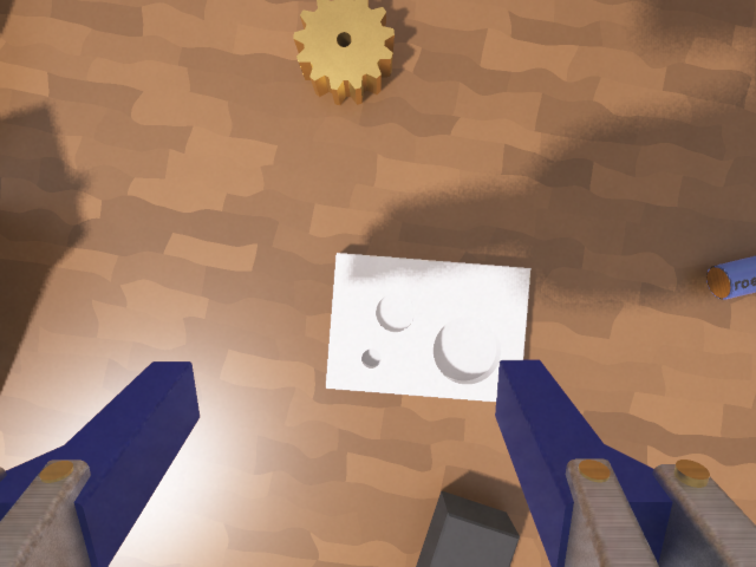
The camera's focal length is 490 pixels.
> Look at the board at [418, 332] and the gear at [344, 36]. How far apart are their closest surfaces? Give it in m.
roughly 0.06 m
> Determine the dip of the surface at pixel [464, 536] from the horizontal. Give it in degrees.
roughly 0 degrees
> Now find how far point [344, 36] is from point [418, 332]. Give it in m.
roughly 0.12 m
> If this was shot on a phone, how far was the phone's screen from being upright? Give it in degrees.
roughly 90 degrees
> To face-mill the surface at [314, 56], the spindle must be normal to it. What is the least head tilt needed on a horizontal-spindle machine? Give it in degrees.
roughly 89 degrees
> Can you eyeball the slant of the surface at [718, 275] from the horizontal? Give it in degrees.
roughly 89 degrees
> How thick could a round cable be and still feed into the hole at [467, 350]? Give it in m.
roughly 0.03 m
